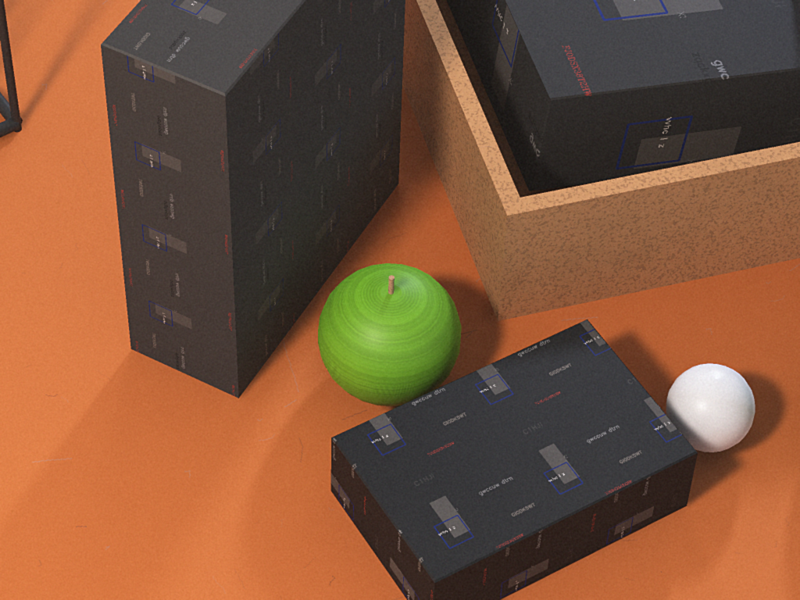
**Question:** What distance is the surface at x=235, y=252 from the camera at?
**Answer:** 1012 mm

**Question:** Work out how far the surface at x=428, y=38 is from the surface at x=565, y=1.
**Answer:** 69 mm

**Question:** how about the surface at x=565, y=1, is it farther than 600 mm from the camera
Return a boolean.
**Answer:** True

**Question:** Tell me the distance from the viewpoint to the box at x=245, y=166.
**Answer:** 984 mm

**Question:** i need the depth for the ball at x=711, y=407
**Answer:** 1047 mm

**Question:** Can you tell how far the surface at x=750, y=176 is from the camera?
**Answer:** 1092 mm

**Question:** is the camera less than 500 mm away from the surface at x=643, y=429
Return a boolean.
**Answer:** False

